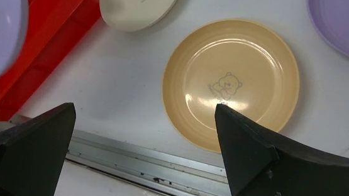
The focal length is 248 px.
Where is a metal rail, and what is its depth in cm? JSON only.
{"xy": [154, 164], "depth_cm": 41.8}
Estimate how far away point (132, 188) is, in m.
0.417
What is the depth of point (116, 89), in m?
0.487
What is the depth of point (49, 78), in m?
0.598
